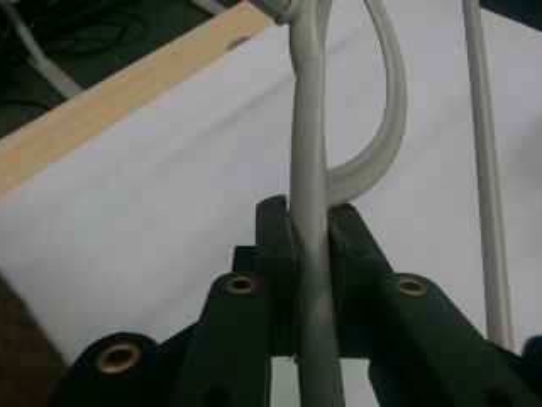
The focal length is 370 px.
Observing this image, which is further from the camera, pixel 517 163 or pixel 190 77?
pixel 190 77

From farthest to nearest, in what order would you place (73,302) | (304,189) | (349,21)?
(349,21)
(73,302)
(304,189)

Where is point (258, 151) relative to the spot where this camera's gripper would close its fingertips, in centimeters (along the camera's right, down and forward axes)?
(-2.2, -5.8, 24.6)

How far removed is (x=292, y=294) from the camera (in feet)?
0.26

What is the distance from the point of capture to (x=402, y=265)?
294 millimetres

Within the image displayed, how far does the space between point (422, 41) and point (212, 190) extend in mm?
316

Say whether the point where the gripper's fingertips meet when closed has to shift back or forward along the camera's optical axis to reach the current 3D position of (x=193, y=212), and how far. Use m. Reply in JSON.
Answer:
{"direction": "forward", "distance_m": 0.212}

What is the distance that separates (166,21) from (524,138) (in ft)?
5.74

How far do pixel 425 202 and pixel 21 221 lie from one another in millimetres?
360

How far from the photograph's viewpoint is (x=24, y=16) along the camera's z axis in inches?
65.75

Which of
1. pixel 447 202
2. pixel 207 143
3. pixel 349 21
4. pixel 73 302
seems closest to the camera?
pixel 73 302

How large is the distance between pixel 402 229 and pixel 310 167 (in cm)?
23.6

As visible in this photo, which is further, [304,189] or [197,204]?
[197,204]

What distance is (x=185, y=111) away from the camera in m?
0.39

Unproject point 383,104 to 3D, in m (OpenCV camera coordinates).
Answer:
(0.119, -0.105, 0.389)

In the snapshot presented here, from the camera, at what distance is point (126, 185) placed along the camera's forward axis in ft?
1.12

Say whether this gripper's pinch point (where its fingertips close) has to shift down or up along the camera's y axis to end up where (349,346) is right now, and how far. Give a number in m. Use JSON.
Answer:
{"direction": "down", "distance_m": 0.022}

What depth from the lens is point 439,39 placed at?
1.451 ft

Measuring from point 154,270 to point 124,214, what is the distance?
0.209 feet

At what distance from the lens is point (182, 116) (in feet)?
1.27

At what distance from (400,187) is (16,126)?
5.177 ft

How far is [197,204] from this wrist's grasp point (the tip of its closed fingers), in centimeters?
22.9

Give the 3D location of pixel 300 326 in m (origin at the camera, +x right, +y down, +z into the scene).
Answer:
(0.007, 0.027, 0.081)

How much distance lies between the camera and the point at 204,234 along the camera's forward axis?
1.028 feet

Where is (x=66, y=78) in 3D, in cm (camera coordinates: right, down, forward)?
(-83.7, -51.1, 149.9)

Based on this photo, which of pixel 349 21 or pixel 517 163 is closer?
pixel 517 163

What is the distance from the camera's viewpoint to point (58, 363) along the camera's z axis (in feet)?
0.81
